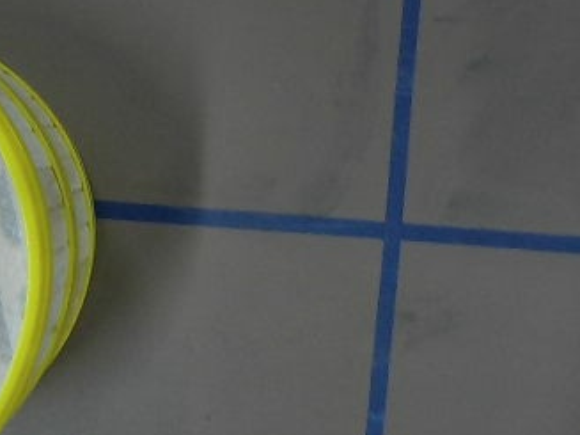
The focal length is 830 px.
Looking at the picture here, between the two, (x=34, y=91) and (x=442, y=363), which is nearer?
(x=34, y=91)

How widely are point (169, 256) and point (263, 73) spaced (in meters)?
0.112

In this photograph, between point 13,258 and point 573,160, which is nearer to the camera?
point 13,258

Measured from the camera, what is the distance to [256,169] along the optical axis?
45.0 cm

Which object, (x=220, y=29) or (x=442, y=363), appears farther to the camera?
(x=442, y=363)

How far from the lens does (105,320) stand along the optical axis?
0.451 metres

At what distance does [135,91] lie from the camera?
440mm

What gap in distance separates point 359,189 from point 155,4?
150mm

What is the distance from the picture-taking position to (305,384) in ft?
1.524

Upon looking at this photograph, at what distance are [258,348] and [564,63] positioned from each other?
234 mm

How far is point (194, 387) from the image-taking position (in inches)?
18.07

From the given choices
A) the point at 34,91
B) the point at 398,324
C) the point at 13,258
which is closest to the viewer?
the point at 13,258

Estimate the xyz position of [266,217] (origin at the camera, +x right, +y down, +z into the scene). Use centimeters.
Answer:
(-1.3, 0.0, 45.3)

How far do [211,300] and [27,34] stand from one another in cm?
17.5

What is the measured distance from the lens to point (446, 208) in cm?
46.2

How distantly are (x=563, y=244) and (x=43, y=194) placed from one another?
290 mm

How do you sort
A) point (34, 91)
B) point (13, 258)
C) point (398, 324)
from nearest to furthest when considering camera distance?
point (13, 258)
point (34, 91)
point (398, 324)

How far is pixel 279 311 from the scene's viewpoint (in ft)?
1.507

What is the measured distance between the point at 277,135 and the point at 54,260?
0.158 meters

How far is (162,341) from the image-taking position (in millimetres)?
455

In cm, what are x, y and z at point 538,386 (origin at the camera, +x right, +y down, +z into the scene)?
(14.0, 9.4, 47.7)

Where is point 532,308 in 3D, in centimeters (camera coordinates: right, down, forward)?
(13.6, 5.0, 47.3)

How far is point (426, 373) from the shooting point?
47.0cm
